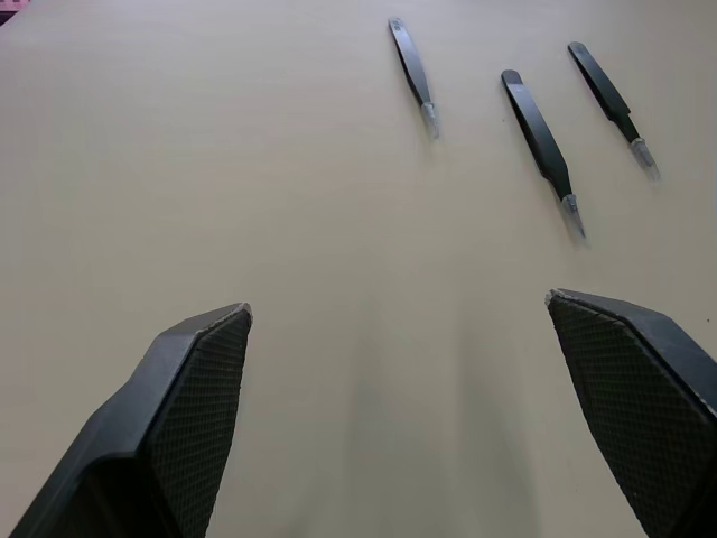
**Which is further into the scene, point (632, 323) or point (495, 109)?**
point (495, 109)

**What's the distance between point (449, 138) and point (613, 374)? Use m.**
0.152 meters

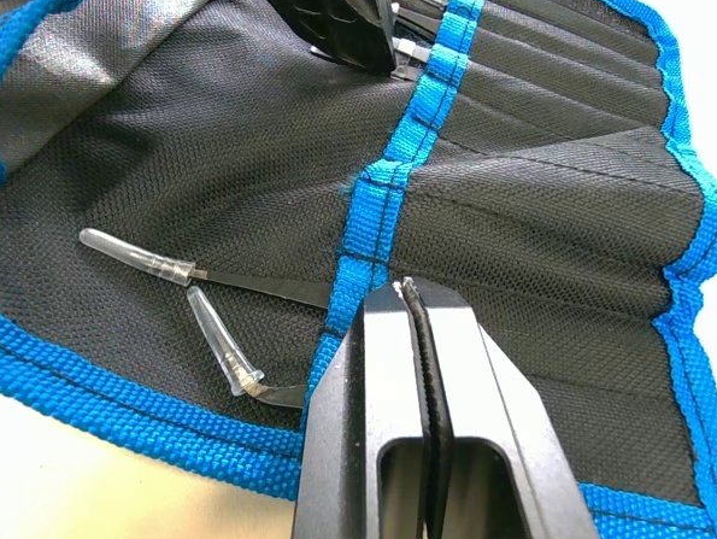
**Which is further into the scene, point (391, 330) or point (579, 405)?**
point (579, 405)

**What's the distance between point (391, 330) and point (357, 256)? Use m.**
0.042 meters

